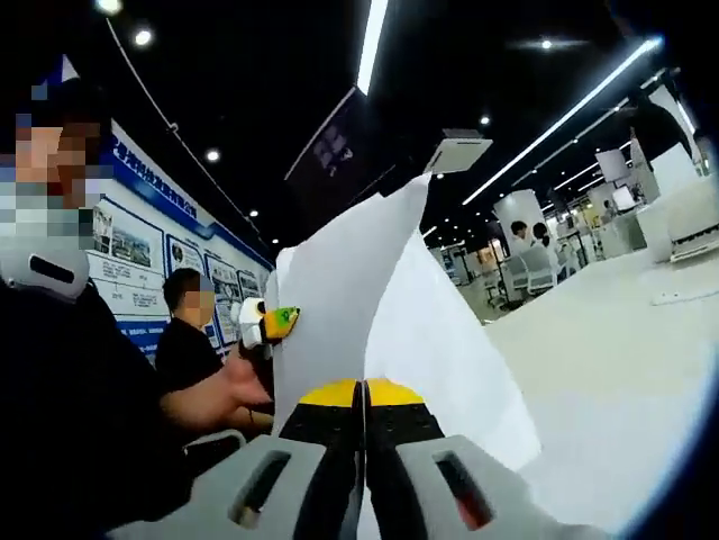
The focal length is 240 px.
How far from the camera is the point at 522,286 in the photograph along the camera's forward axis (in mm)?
2817

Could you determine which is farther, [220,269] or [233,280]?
[233,280]

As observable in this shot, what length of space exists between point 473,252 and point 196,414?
17.030 feet

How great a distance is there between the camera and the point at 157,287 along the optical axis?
1.348 metres

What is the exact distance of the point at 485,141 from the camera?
2.654 m

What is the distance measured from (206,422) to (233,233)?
4010 millimetres

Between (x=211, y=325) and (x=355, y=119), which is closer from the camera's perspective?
(x=355, y=119)

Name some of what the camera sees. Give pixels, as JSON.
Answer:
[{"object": "papers", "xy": [361, 304]}]

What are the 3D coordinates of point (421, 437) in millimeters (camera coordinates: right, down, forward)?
(20, 53, 62)

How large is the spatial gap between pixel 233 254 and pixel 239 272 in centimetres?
33.3

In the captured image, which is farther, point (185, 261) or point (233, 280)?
point (233, 280)

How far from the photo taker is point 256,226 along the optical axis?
430.5 centimetres

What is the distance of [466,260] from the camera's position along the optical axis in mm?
4784

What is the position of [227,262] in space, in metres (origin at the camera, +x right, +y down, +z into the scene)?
(-1.976, -0.170, 3.145)

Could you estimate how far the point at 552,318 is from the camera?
1.302 feet

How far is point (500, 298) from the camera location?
164.18 inches

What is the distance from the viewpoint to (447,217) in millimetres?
5146

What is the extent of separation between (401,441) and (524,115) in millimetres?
4330
